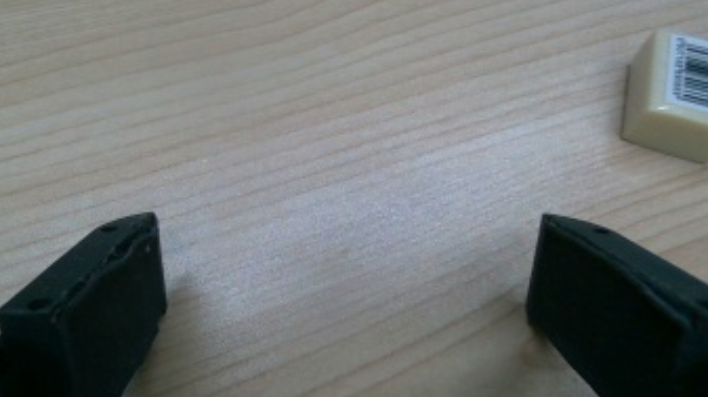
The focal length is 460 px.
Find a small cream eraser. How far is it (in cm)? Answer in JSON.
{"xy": [683, 112], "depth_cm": 11.2}
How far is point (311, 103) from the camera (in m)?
0.130
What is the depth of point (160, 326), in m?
0.101
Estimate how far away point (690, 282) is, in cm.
6.3
